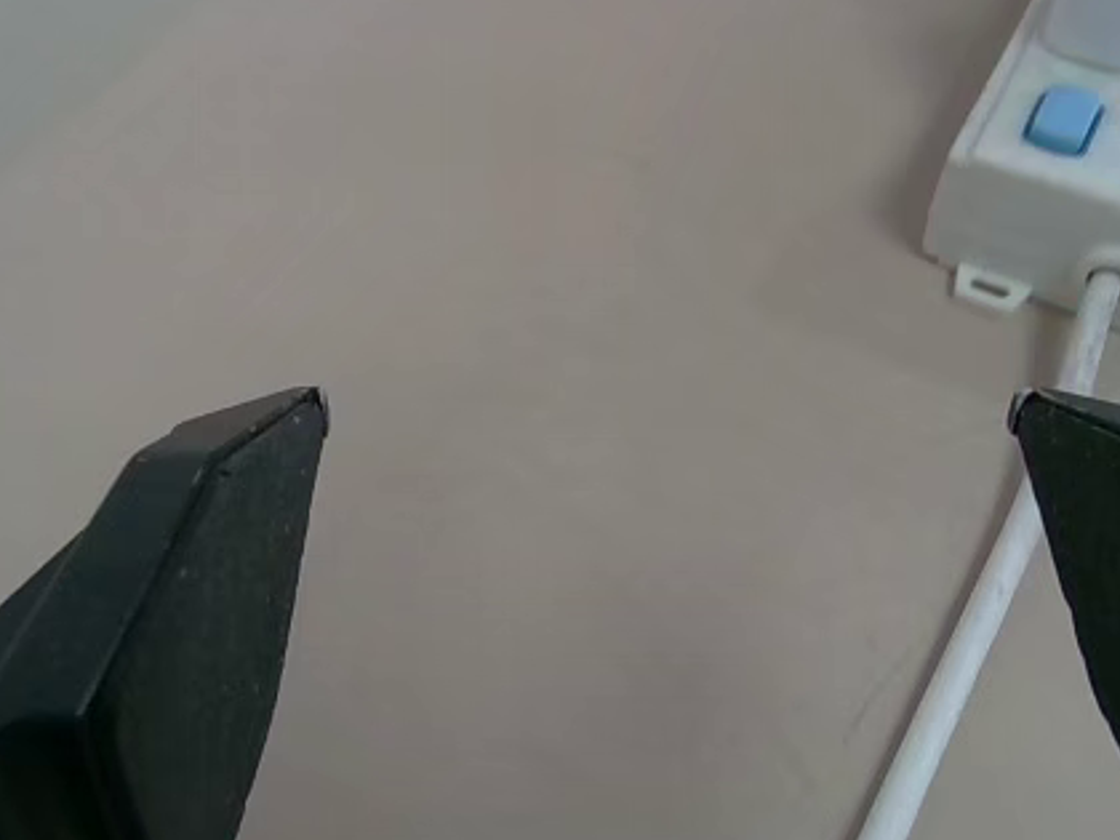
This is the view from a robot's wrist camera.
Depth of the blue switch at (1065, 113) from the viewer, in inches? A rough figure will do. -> approx. 9 inches
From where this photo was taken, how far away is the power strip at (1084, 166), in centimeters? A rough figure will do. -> approx. 22 centimeters
